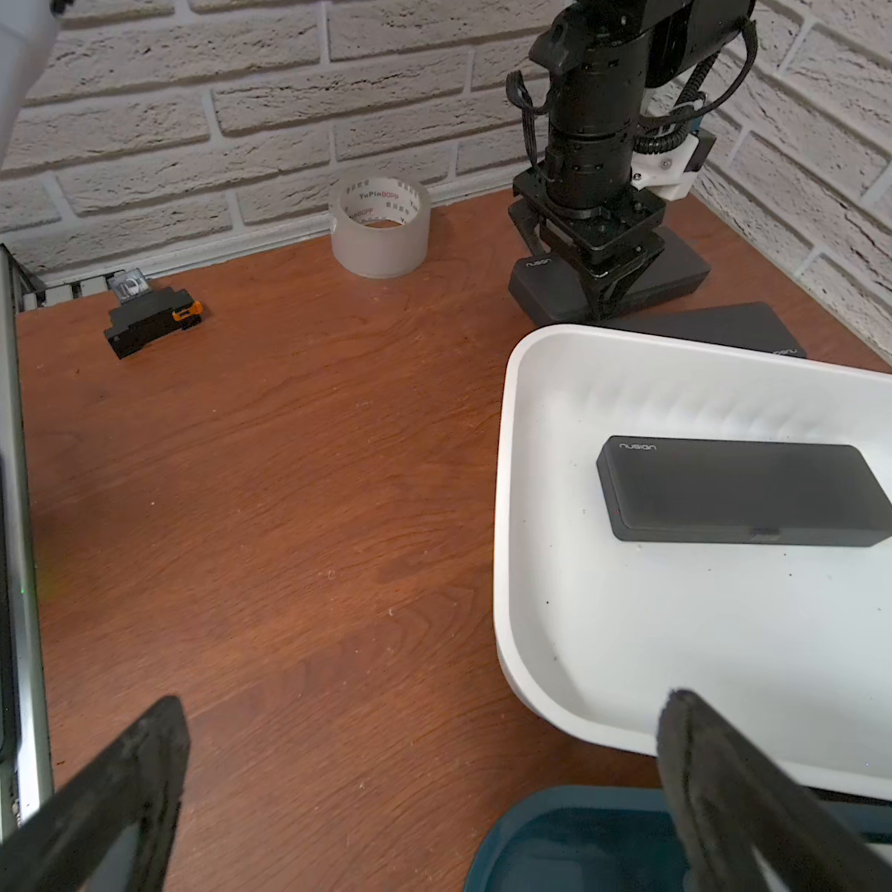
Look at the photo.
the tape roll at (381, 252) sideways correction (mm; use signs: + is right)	-48
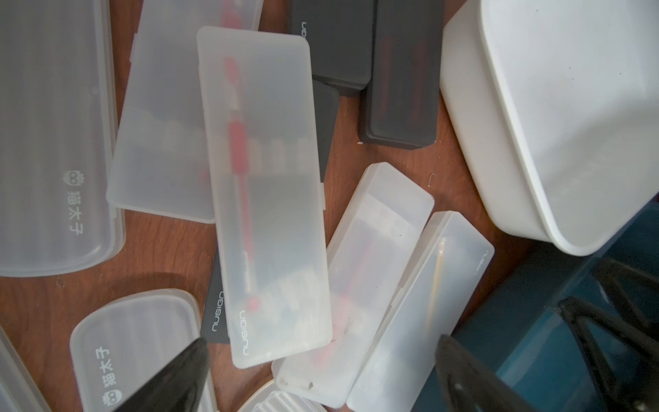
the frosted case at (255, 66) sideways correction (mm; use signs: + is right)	-45
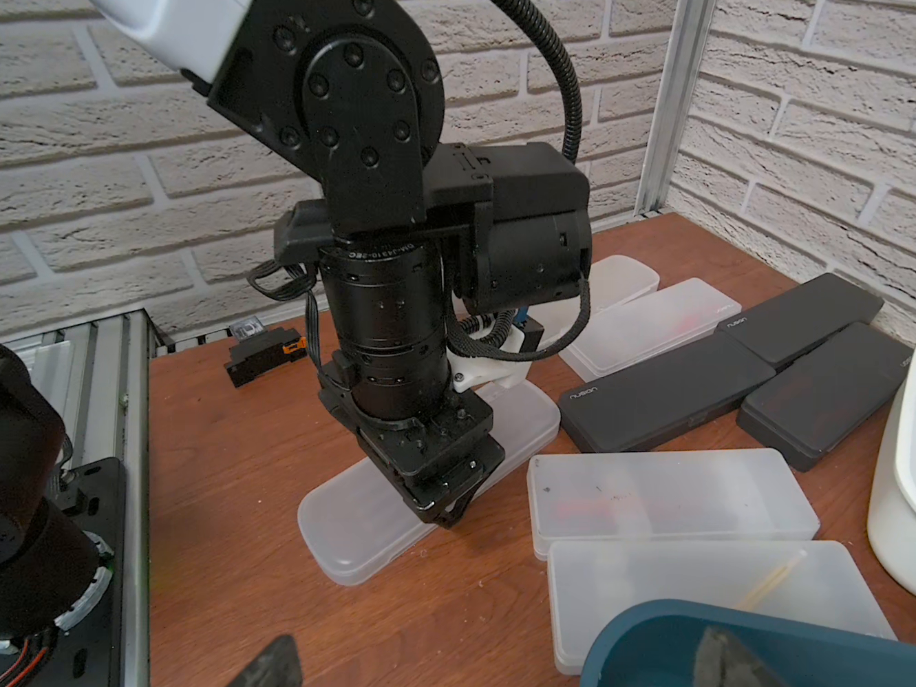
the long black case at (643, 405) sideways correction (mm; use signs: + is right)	115
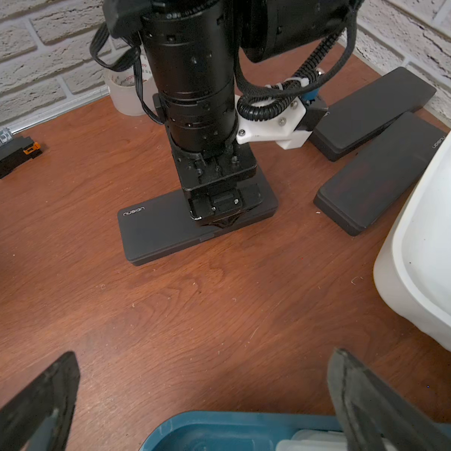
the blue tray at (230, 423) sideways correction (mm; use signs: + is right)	16
